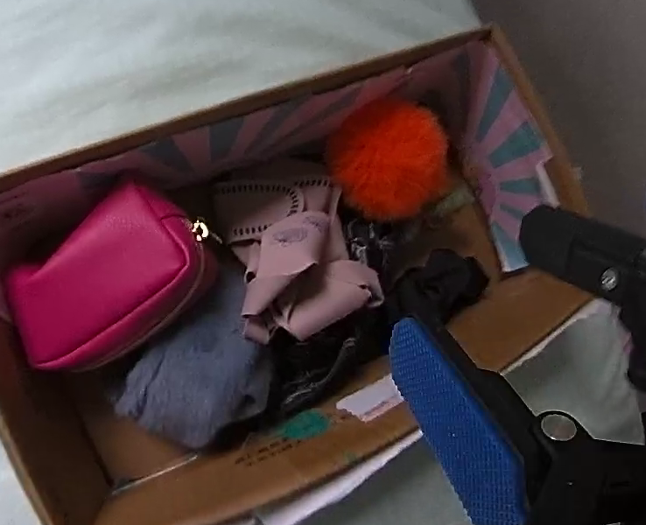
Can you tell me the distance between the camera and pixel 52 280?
20.6 centimetres

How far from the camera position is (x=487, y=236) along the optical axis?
1.136 ft

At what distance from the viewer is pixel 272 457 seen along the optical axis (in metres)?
0.221

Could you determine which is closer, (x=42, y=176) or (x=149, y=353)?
(x=42, y=176)

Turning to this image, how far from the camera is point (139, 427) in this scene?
0.852 ft

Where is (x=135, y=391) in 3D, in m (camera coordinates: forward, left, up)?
(0.225, 0.080, -0.060)

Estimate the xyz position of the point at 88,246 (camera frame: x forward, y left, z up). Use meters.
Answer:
(0.209, 0.097, 0.005)

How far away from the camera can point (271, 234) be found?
0.241 m

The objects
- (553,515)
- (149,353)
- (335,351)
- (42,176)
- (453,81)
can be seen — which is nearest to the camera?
(553,515)

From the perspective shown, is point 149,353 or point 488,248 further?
point 488,248

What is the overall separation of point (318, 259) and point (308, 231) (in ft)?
0.044

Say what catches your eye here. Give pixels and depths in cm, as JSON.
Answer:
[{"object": "open cardboard box", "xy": [176, 520], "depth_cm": 17.9}, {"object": "orange pompom", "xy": [388, 157], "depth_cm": 26.9}, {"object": "pink cloth", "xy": [298, 257], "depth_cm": 22.9}, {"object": "black cloth", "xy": [443, 283], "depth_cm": 29.8}, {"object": "grey cloth", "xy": [193, 380], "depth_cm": 22.2}, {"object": "magenta pouch", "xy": [110, 279], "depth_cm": 20.8}]

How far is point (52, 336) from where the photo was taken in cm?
20.5

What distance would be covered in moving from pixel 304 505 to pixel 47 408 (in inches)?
4.69

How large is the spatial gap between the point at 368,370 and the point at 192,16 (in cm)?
24.2

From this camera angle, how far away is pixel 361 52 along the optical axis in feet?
1.139

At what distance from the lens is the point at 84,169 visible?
0.649ft

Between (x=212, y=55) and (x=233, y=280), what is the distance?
0.159 metres
